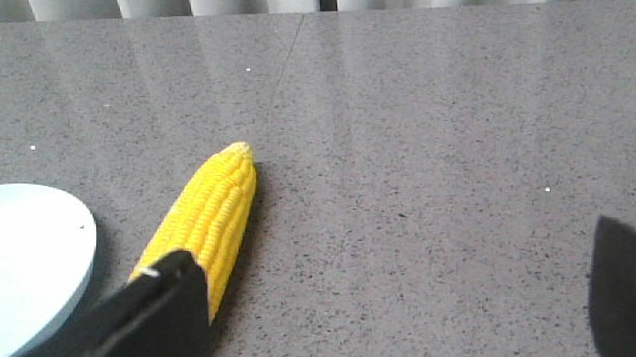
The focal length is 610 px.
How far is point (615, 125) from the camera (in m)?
0.508
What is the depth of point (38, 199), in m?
0.442
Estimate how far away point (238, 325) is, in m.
0.361
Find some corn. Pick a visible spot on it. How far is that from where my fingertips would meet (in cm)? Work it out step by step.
Where the fingertips would meet: at (406, 289), depth: about 11.7 cm
Corn: at (205, 216), depth: about 37.3 cm
Forward = object depth - fingertip depth = 37.3 - 11.7 = 25.6 cm
Right of the fingertips: about -11.5 cm
Down from the fingertips: about 2.6 cm
Distance = sqrt(forward^2 + right^2 + down^2) = sqrt(25.6^2 + (-11.5)^2 + 2.6^2) = 28.2 cm
